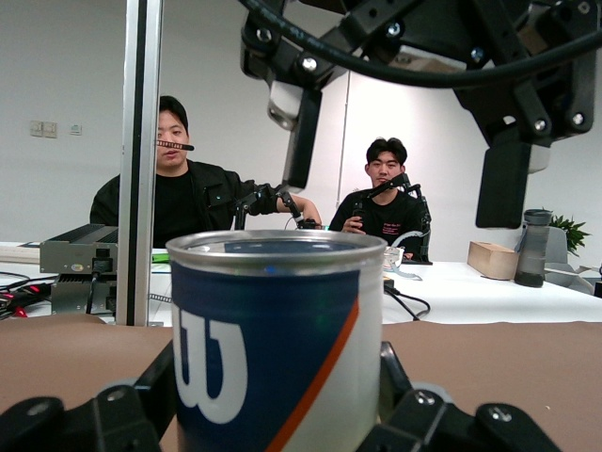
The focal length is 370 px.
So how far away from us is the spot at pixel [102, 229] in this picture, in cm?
75.7 centimeters.
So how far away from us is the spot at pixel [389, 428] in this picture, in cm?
8.9 centimeters.
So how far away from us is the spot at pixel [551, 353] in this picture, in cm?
58.6 centimeters.
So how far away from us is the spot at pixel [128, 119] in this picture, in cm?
48.2 centimeters.
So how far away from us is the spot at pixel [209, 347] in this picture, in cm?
9.6 centimeters.
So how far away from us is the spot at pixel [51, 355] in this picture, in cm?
42.7 centimeters.
